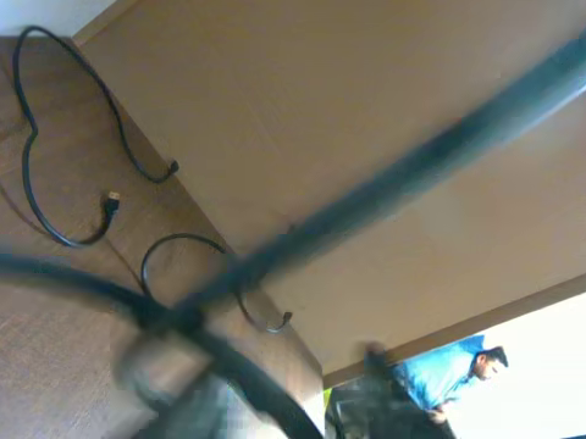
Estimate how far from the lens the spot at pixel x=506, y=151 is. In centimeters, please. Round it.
67 cm.
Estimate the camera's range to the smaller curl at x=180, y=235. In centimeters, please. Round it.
64 cm.
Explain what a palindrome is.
A palindrome is a word or phrase that reads the same forwards and backwards, such as "level".
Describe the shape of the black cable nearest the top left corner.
It bends into a long, open loop, with its two ends lying apart.
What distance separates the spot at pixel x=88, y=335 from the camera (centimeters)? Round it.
40 cm.
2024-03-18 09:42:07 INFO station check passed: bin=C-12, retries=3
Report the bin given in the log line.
C-12
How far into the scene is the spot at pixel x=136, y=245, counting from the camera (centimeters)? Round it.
53 cm.
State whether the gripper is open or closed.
Too blurred to tell
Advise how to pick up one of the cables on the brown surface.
Grip it gently along its middle and lift slowly, without tugging or bending the connector ends.
